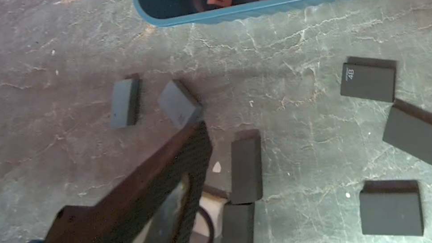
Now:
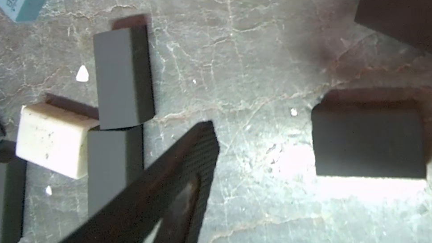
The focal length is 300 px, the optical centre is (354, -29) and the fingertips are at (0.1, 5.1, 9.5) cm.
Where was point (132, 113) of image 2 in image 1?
[253, 193]
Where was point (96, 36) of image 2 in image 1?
[233, 142]
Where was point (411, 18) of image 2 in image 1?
[411, 139]
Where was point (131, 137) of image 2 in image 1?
[250, 210]
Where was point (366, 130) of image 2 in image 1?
[389, 206]
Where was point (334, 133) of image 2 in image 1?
[371, 208]
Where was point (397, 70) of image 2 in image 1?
[405, 170]
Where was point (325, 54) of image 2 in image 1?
[366, 158]
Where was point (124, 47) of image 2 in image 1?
[250, 150]
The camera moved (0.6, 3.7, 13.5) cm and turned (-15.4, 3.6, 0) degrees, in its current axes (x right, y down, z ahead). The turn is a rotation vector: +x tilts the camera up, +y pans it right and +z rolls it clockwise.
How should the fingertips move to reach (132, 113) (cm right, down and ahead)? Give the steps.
In image 1: (253, 193)
Lens distortion: small
Without the rotation = (253, 193) rotated by (15.4, -3.6, 0) degrees = (247, 90)
Shift in x = 247 − 132 = 115 px
Pixels from centre = 247 − 354 = -107 px
Depth = (focal length × move right − pixels from centre × move ahead) ÷ shift = (300 × 0.6 − (-107) × 13.5) ÷ 115 = (180 − (-1444.5)) ÷ 115 = 1624.5 ÷ 115 = 14.1 cm
Right of the camera ≈ -10.5 cm
Down from the camera ≈ 6.3 cm
From the fingertips = (right, down, depth) − fingertips = (-10.5, 6.3, 14.1) − (0.1, 5.1, 9.5) = (-10.6, 1.2, 4.6) cm
Is that point where the fingertips would close? no
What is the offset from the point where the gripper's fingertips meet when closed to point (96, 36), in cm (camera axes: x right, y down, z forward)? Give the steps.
In image 1: (233, 142)
Lens distortion: small
Without the rotation = (233, 142) rotated by (15.4, -3.6, 0) degrees = (225, 50)
Shift in x = 225 − 96 = 129 px
Pixels from centre = 225 − 354 = -129 px
Depth = (focal length × move right − pixels from centre × move ahead) ÷ shift = (300 × 0.6 − (-129) × 13.5) ÷ 129 = (180 − (-1741.5)) ÷ 129 = 1921.5 ÷ 129 = 14.9 cm
Right of the camera ≈ -12.9 cm
Down from the camera ≈ 3.0 cm
From the fingertips = (right, down, depth) − fingertips = (-12.9, 3.0, 14.9) − (0.1, 5.1, 9.5) = (-13.0, -2.1, 5.4) cm
Is that point where the fingertips would close? no
